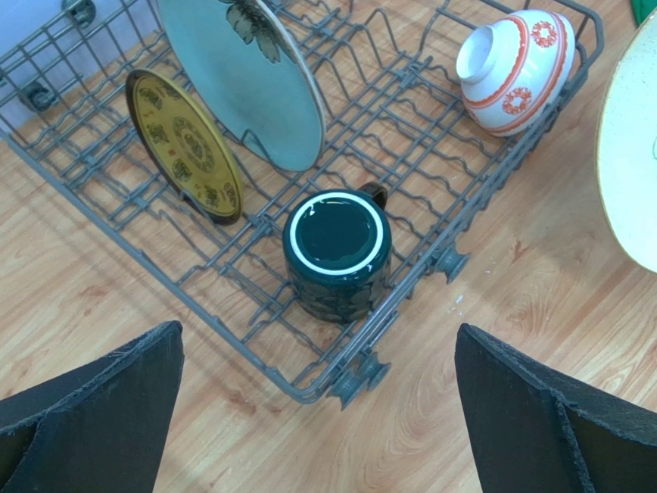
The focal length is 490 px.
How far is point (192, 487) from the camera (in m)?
0.39
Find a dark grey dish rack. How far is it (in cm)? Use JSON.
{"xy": [43, 93], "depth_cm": 53.4}
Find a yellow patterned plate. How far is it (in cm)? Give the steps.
Location: (178, 131)
Opposite edges: (137, 69), (233, 222)
Apparent size = √((233 − 137)² + (222 − 69)²) = 181 px
Physical size ≈ 15.1 cm
Depth = focal length × physical size / apparent size = 490 × 15.1 / 181 = 40.9 cm
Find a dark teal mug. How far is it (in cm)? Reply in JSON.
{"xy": [335, 237], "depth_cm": 36.8}
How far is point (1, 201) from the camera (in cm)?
52.0
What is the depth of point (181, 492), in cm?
39.1
